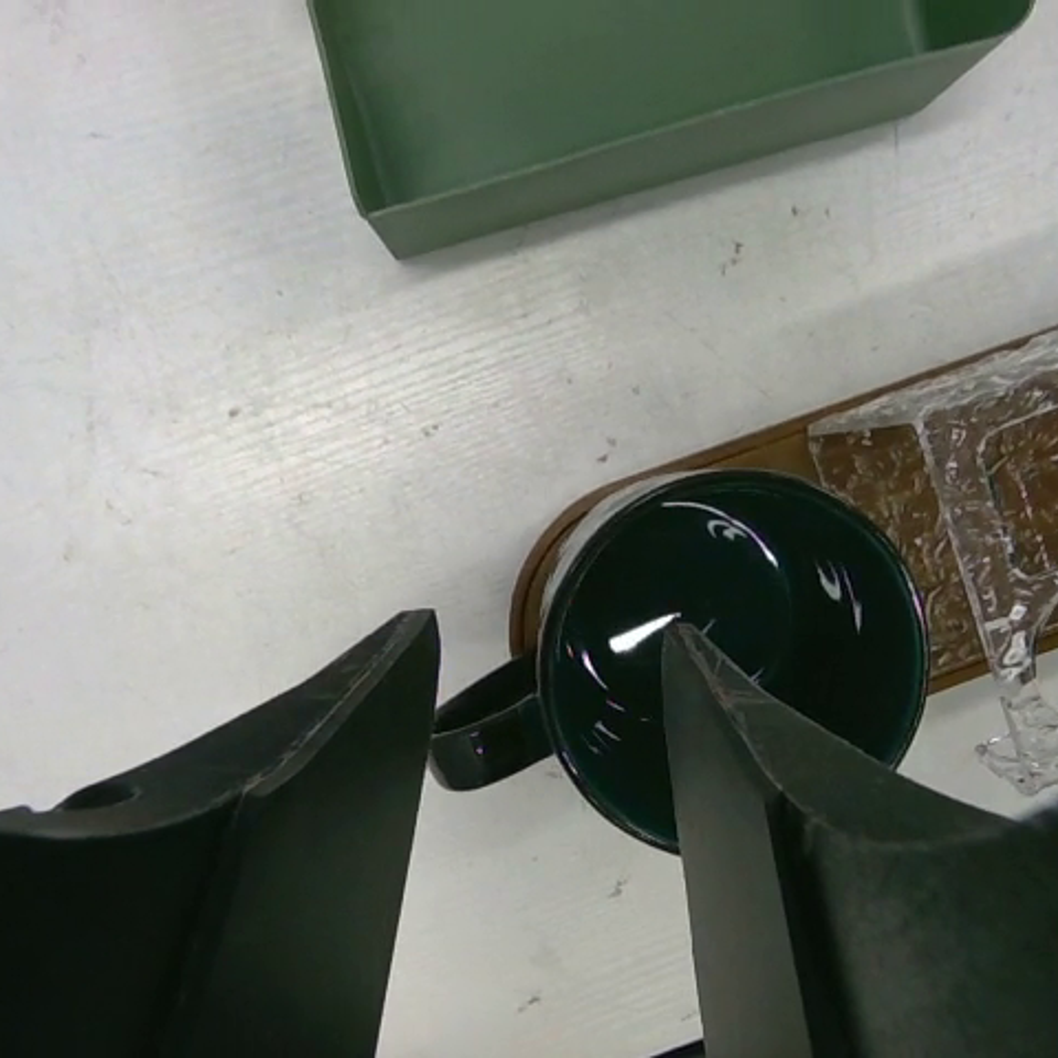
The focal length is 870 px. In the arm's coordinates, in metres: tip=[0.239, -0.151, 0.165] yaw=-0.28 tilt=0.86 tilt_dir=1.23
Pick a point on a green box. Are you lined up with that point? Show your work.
Green box: at (488, 115)
Where the gripper would land if lowered vertically: (541, 611)
Gap right in the image ≈ -0.017 m
Gap up in the image ≈ 0.153 m
Image right, in the arm's axes = (cos(yaw), sin(yaw)) = (cos(-0.28), sin(-0.28)) = (0.961, -0.276)
Image up, in the arm's axes = (-sin(yaw), cos(yaw)) = (0.276, 0.961)
Move = gap right × image right + gap up × image up = -0.017 × (0.961, -0.276) + 0.153 × (0.276, 0.961) = (0.026, 0.152) m
Goal = tip + move = (0.239, -0.151) + (0.026, 0.152) = (0.265, 0.001) m
Length of the move = √(0.026² + 0.152²) = 0.154 m
Lined up (within 0.02 m)? 0.154 ≥ 0.02, so no
